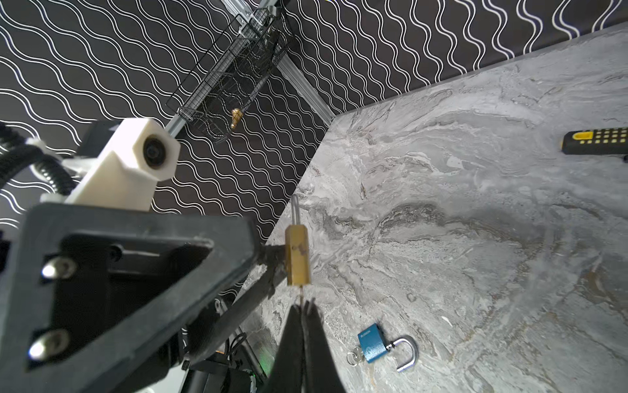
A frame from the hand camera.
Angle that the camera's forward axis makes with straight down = 57°
